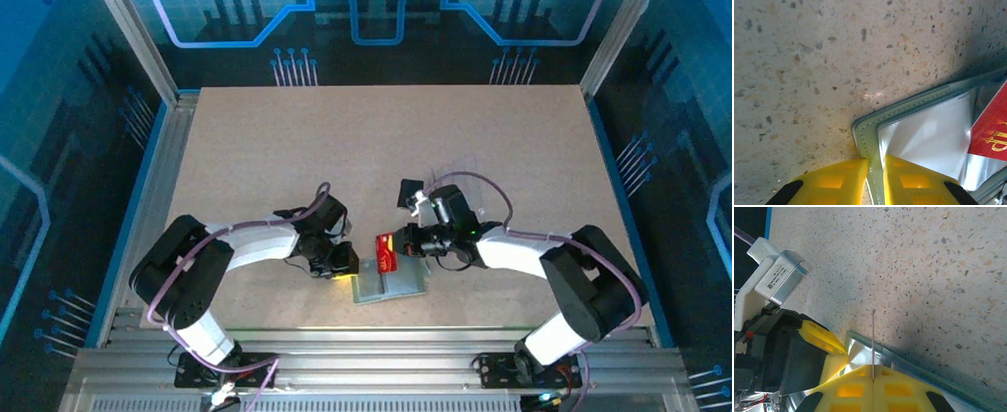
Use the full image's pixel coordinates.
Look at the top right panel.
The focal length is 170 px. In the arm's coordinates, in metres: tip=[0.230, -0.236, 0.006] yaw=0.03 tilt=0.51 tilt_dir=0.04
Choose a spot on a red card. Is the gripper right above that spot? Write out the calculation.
Red card: at (990, 134)
Going straight down, the gripper lands at: (872, 163)
Error right in the picture ~ 0.067 m
Error up in the picture ~ 0.010 m
Picture right, in the arm's axes = (cos(yaw), sin(yaw)) = (cos(0.03), sin(0.03)) = (1.000, 0.030)
Picture up, in the arm's axes = (-sin(yaw), cos(yaw)) = (-0.030, 1.000)
Move = error right * picture right + error up * picture up = 0.067 * (1.000, 0.030) + 0.010 * (-0.030, 1.000) = (0.067, 0.012) m
New position = tip + move = (0.230, -0.236) + (0.067, 0.012) = (0.297, -0.224) m
Length of the move = sqrt(0.067**2 + 0.012**2) = 0.068 m
Lined up (within 0.02 m)? 0.068 >= 0.02, so no
